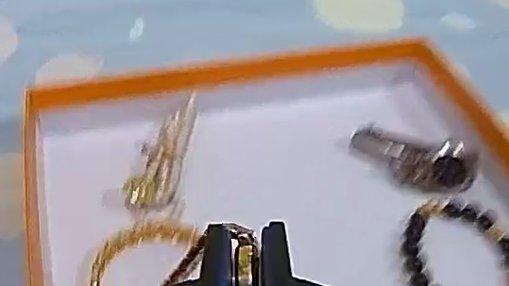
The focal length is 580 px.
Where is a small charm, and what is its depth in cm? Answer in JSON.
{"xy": [431, 168], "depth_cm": 25.2}
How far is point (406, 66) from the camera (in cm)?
30.9
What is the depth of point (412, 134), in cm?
28.6
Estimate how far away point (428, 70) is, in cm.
30.2
